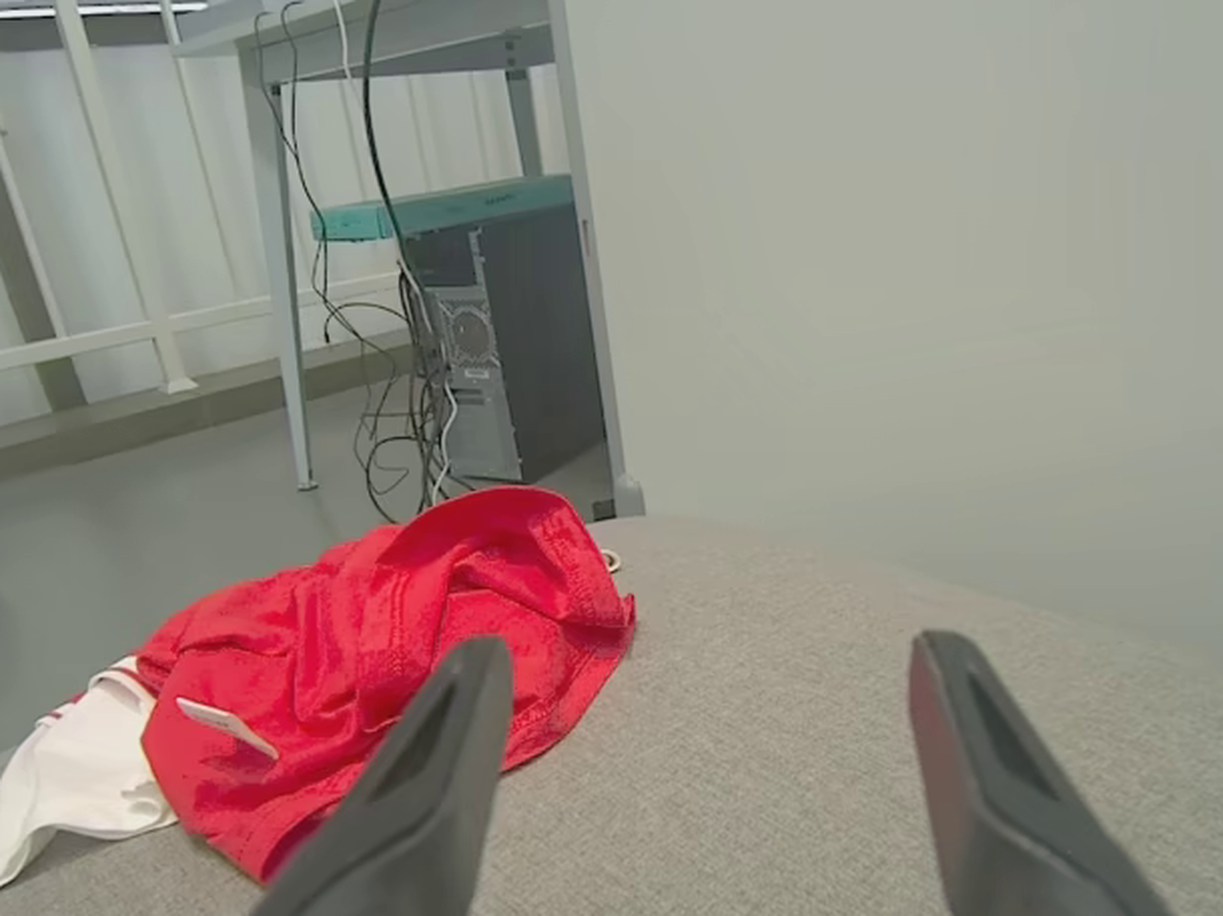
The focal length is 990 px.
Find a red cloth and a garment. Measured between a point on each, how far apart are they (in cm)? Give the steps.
Red cloth: pixel (301, 650), depth ≈ 39.5 cm
Garment: pixel (79, 780), depth ≈ 36.8 cm
Difference in the image plane ≈ 8.8 cm
Depth difference = 39.5 − 36.8 = 2.7 cm
Distance = √(difference in the image plane² + depth difference²) = √(8.8² + 2.7²) = 9.2 cm
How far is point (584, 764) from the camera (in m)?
0.356
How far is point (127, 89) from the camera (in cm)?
209.7
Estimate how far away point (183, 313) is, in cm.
228.4
